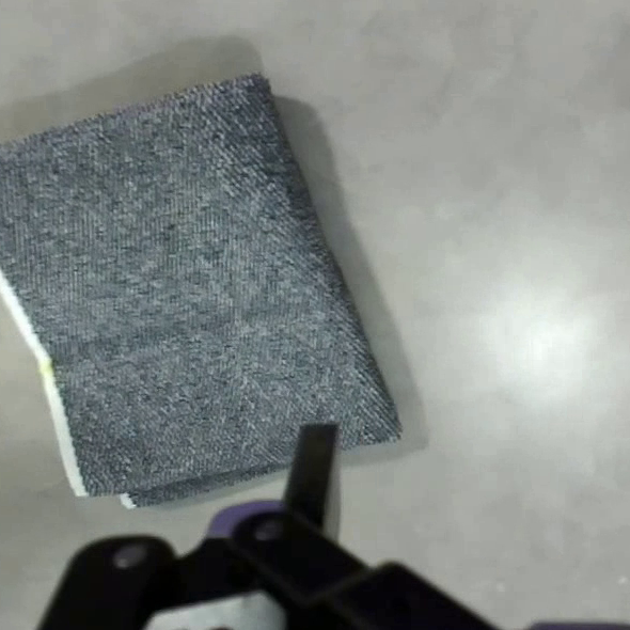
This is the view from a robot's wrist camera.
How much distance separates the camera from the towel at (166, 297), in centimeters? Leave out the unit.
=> 47.9
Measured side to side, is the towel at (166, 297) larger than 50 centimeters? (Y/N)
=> N
